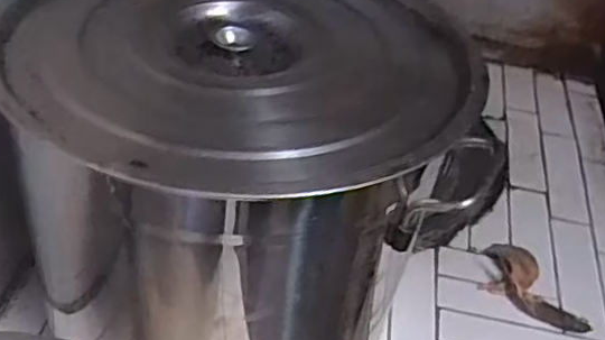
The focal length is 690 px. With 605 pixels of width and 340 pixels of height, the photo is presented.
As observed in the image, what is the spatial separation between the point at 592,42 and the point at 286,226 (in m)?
1.071

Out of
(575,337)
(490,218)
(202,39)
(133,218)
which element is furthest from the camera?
(490,218)

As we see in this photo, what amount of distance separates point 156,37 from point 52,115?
0.400 feet

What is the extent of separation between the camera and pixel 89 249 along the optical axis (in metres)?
0.593

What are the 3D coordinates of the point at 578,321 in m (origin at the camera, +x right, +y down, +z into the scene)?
(0.358, 0.200, 0.941)

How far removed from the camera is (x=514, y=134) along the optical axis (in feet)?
4.354

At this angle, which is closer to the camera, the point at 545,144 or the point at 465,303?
the point at 465,303

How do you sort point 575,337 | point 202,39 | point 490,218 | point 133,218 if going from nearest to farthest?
point 133,218 < point 202,39 < point 575,337 < point 490,218

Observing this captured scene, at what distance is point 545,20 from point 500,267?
642mm

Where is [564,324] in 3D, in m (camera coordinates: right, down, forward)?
(0.341, 0.206, 0.944)

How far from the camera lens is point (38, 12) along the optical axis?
605mm

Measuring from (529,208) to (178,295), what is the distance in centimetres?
73.0

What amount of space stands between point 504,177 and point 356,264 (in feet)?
2.015

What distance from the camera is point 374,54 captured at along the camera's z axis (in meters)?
0.604

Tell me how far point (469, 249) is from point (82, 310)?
0.612m

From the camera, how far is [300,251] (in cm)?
62.8

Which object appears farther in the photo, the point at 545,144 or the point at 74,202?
the point at 545,144

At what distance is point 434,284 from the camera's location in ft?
3.231

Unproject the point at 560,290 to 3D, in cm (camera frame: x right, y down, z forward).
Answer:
(35.8, 17.0, 100.7)

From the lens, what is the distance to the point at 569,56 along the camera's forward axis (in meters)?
1.484

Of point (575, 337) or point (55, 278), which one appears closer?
point (55, 278)

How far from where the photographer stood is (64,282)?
632 millimetres

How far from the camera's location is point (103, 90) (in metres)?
0.530
